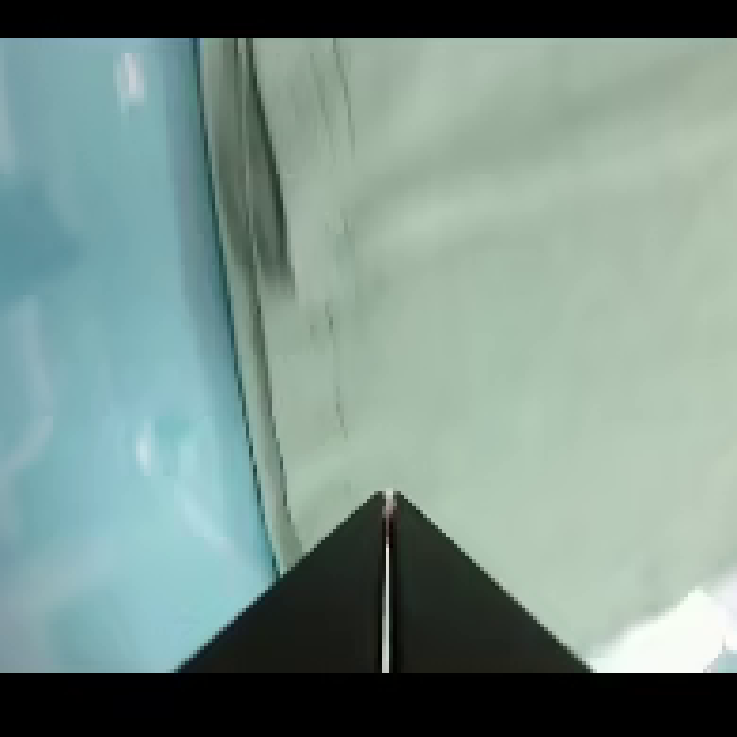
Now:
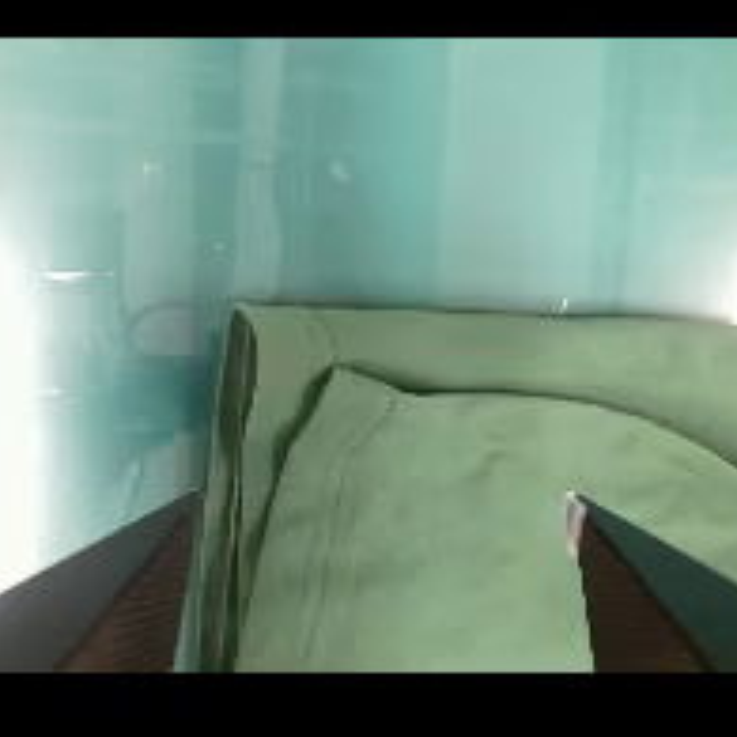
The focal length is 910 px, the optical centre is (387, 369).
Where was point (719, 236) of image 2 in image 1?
out of view
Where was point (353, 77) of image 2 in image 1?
out of view
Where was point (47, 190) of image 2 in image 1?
out of view
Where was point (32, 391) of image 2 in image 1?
out of view
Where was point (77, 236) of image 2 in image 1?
out of view
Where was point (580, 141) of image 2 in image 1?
out of view
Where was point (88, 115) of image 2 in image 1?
out of view
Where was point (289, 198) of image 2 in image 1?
out of view
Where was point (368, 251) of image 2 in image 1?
out of view
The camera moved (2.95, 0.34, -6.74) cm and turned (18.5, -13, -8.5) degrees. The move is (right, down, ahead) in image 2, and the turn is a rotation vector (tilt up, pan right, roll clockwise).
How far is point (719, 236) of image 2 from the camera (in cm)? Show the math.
Same point in image 1: out of view, so can't triangulate
Depth by eye ≈ 33.5 cm
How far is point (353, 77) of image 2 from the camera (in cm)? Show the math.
Same point in image 1: out of view, so can't triangulate
Depth by eye ≈ 28.8 cm
